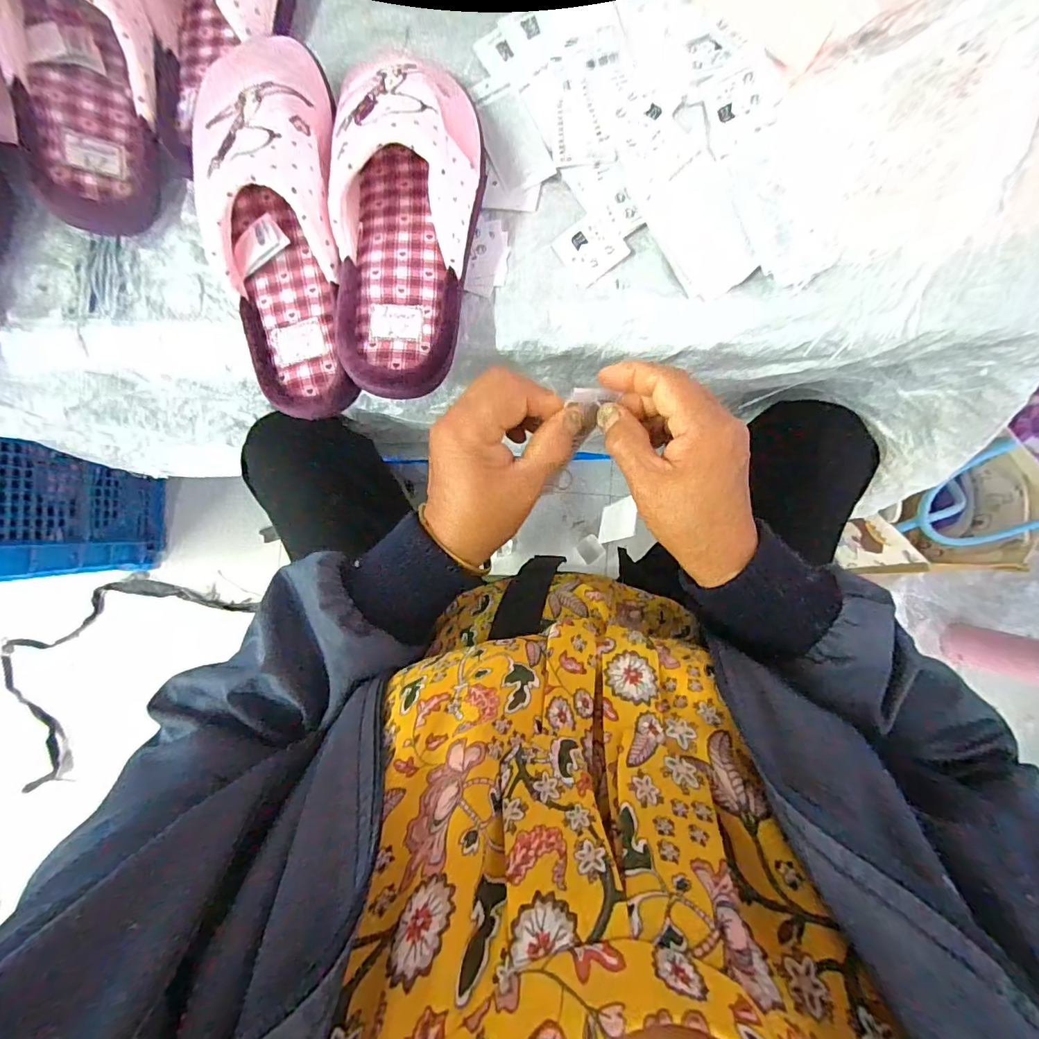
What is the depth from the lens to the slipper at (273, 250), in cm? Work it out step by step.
Opposite edges: (256, 36), (288, 416)
Real span across the line of sight ≈ 24.7 cm
Span in the image = √((288 − 256)² + (416 − 36)²) = 381 px
Focal length ≈ 490 px
Depth = focal length × real span / span in the image = 490 × 24.7 / 381 = 31.8 cm
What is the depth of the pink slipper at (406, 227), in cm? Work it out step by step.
Opposite edges: (417, 59), (389, 399)
Real span across the line of sight ≈ 21.7 cm
Span in the image = √((417 − 389)² + (399 − 59)²) = 341 px
Depth = focal length × real span / span in the image = 490 × 21.7 / 341 = 31.2 cm
